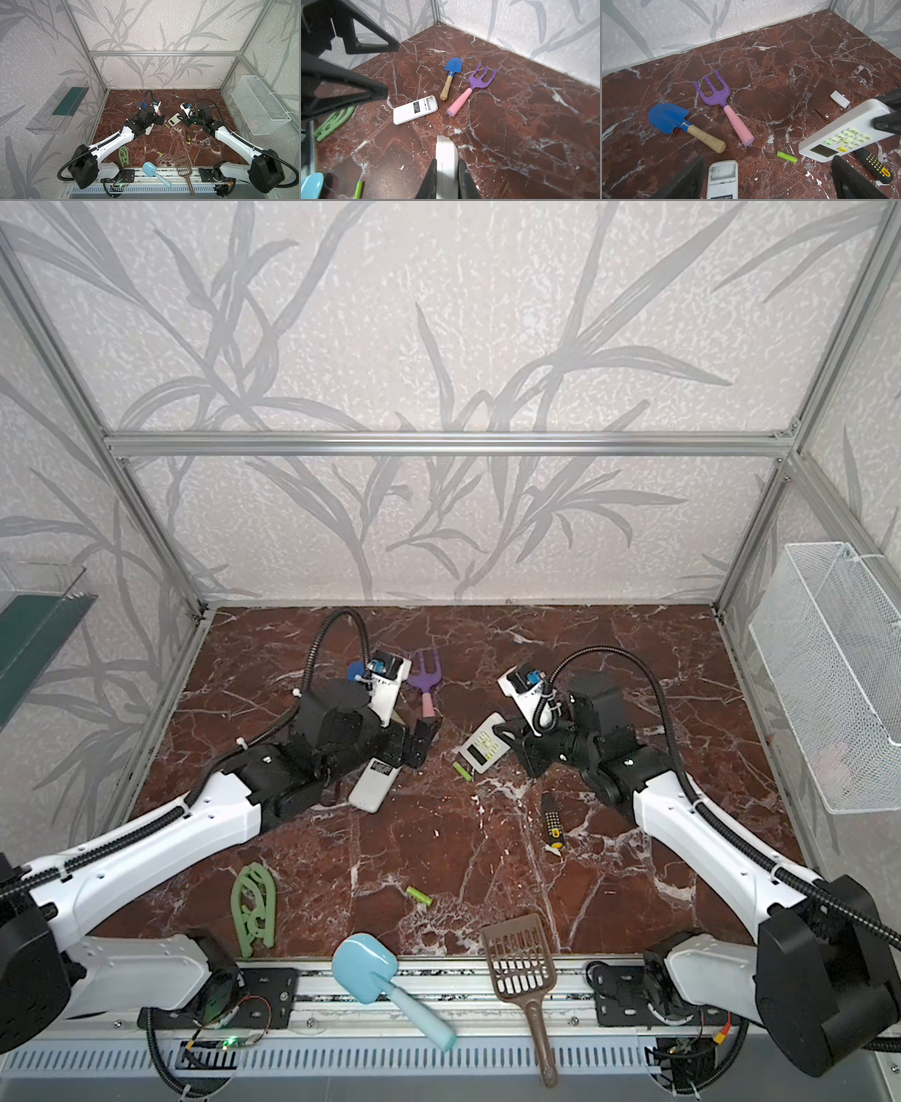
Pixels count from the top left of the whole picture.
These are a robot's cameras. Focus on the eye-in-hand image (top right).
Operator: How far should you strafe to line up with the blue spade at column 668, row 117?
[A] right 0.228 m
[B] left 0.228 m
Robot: B
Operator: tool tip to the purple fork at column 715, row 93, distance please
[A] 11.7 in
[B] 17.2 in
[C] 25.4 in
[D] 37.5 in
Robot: A
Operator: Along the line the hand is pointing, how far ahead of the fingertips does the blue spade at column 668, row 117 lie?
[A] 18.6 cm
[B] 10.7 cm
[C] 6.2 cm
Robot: A
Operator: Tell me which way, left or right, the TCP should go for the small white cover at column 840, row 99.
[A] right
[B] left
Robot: A
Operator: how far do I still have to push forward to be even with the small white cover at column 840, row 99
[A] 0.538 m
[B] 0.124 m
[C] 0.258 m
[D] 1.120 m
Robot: C
